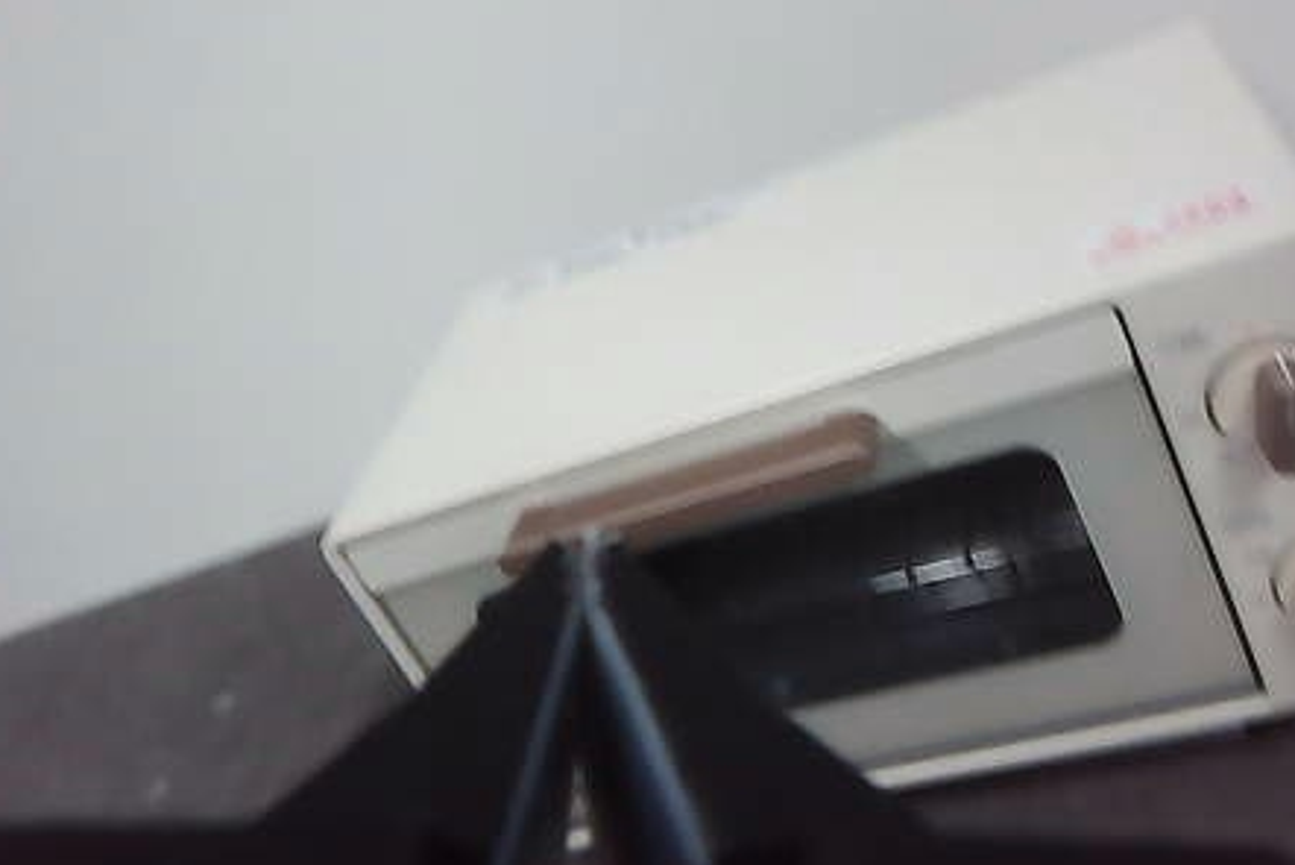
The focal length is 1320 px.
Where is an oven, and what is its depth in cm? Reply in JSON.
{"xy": [953, 411], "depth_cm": 42.1}
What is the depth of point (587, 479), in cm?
46.1
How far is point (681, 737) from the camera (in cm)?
9.0
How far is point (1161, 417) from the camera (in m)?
0.407
